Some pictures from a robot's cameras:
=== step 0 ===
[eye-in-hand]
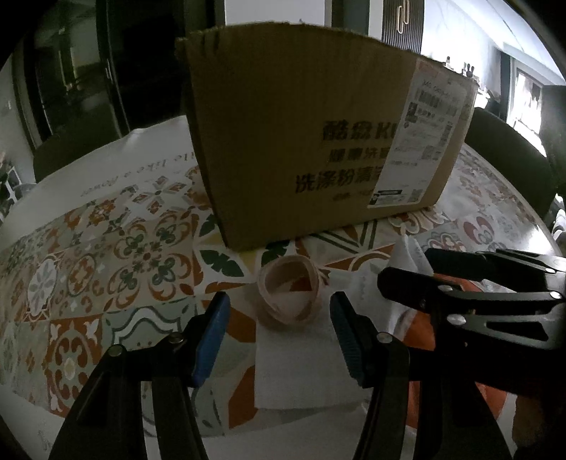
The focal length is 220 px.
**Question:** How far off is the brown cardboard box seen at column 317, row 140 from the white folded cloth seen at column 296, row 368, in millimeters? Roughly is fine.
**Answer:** 134mm

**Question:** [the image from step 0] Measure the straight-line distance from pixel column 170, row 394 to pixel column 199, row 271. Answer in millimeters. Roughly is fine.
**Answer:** 120mm

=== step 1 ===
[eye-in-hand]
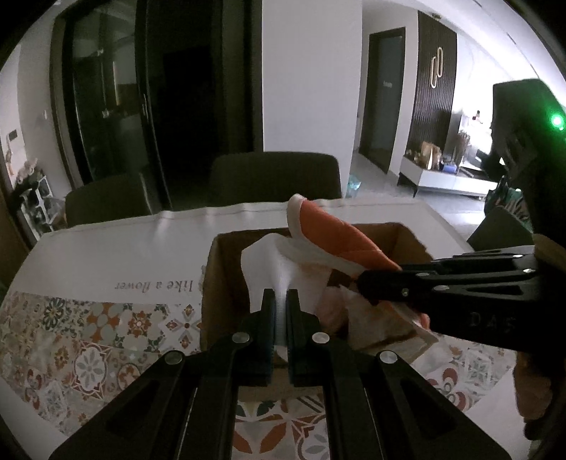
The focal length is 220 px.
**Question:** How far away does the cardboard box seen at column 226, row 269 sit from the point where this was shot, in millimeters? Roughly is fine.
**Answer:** 252mm

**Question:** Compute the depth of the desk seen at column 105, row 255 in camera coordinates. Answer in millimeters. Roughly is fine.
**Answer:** 404mm

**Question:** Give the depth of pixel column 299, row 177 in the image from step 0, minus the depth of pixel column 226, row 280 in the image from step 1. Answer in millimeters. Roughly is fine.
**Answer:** -128mm

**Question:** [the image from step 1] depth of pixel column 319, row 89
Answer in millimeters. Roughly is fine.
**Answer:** 1099mm

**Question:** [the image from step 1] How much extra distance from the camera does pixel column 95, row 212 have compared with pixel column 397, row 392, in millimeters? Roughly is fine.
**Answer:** 470mm

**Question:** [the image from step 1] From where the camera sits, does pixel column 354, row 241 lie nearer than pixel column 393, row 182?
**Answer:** Yes

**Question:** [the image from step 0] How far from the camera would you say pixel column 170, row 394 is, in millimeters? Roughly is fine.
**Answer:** 45mm

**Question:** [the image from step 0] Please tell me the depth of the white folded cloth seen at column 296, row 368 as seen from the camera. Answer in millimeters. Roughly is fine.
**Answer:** 112mm

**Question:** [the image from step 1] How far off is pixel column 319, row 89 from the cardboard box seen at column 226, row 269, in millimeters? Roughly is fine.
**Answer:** 1258mm

